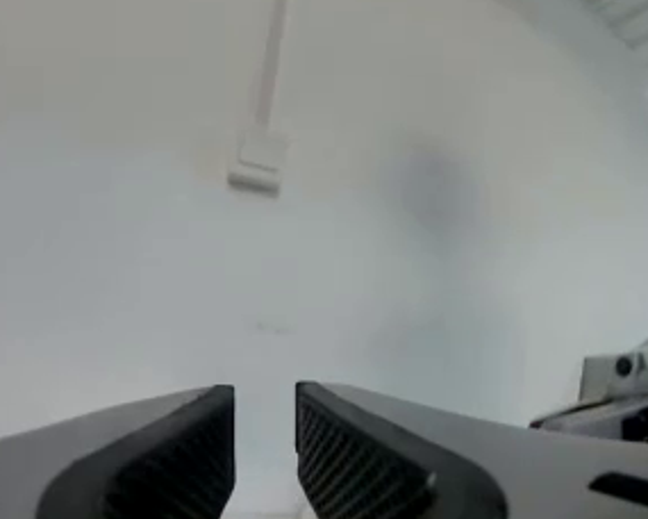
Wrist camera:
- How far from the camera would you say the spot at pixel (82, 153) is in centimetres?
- 43.8 centimetres
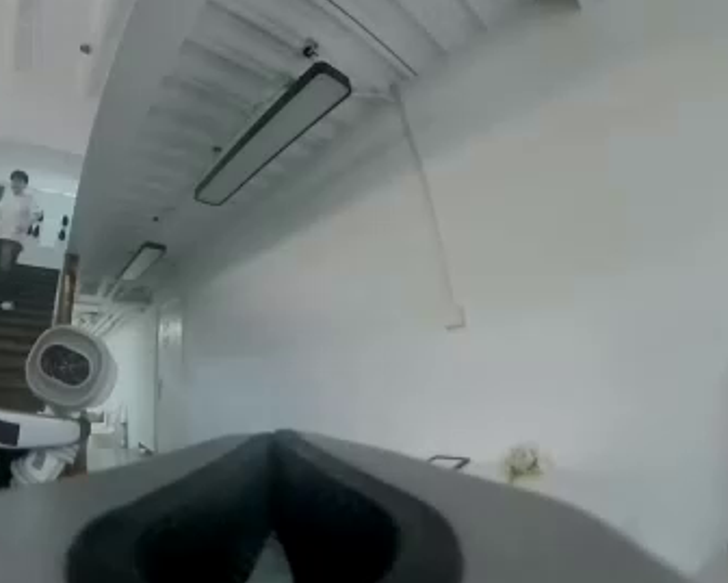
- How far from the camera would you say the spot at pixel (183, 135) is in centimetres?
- 169.3 centimetres
